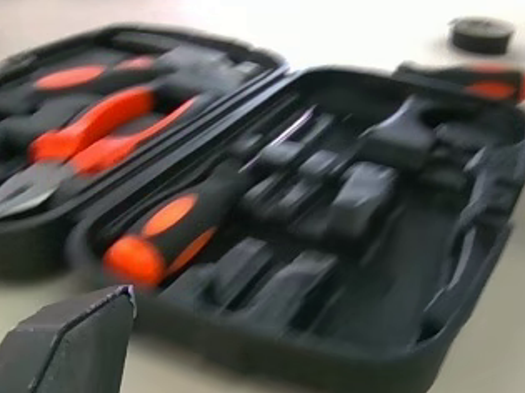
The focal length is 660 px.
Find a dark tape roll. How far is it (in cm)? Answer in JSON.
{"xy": [482, 34], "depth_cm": 52.7}
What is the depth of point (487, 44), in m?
0.528
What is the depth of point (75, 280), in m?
0.253
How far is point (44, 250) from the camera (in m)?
0.246
